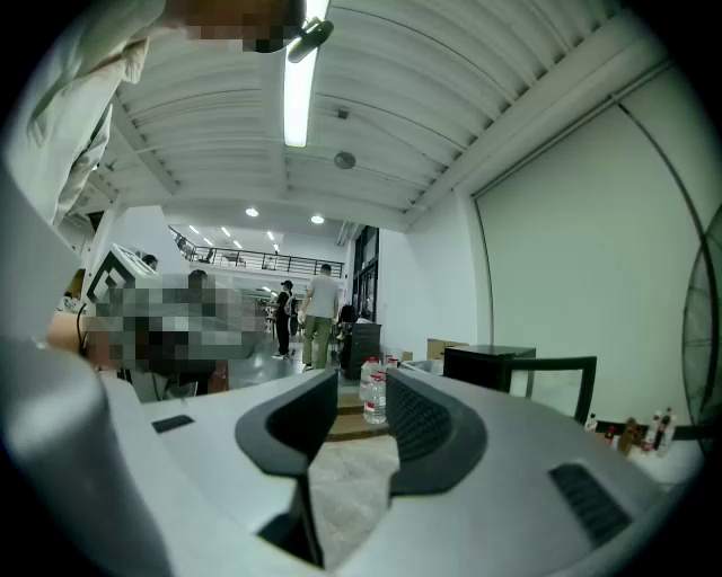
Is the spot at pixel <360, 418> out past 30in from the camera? Yep.
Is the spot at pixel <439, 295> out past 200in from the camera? Nope.
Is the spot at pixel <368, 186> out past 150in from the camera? Nope.
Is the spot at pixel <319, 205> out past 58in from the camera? Yep.
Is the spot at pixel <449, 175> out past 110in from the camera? Nope.
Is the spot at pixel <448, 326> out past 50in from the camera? Yep.
